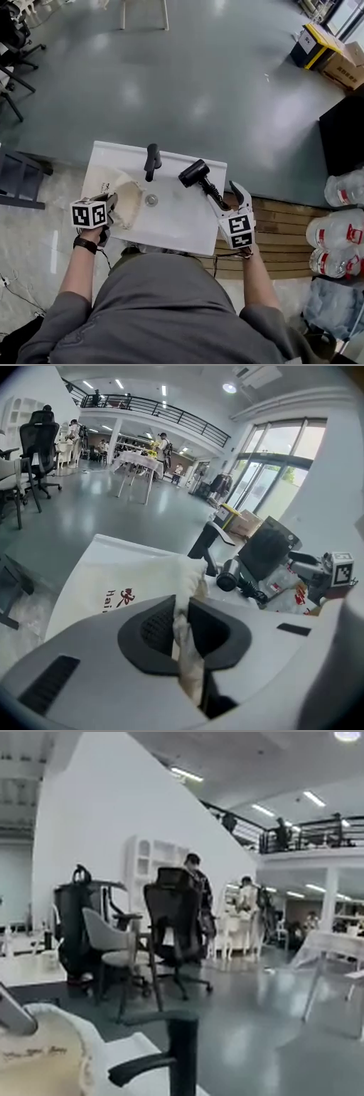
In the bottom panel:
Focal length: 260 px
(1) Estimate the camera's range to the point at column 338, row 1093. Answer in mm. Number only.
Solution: 862
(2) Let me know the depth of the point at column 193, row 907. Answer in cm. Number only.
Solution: 225.3
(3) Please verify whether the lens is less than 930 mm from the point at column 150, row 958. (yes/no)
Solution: No.
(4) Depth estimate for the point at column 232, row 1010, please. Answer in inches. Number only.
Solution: 78.7
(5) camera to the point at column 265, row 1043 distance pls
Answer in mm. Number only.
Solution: 1419
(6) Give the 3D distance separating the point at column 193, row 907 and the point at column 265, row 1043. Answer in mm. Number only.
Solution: 1258
